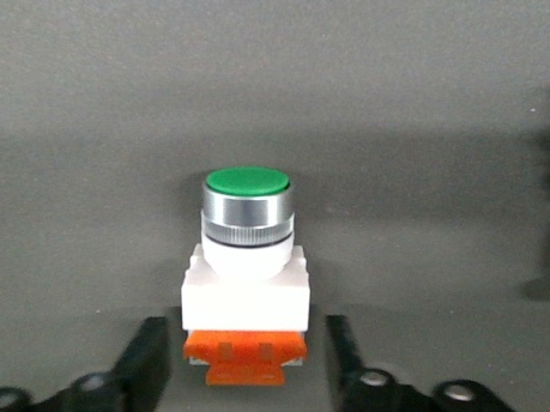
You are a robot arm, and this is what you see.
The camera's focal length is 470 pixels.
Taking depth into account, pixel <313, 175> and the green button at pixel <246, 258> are 37 mm apart.
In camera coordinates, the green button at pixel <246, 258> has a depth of 133 mm.
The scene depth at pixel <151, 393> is 144 mm.
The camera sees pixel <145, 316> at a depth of 168 mm.
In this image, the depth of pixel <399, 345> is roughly 175 mm.
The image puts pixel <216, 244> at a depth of 134 mm.
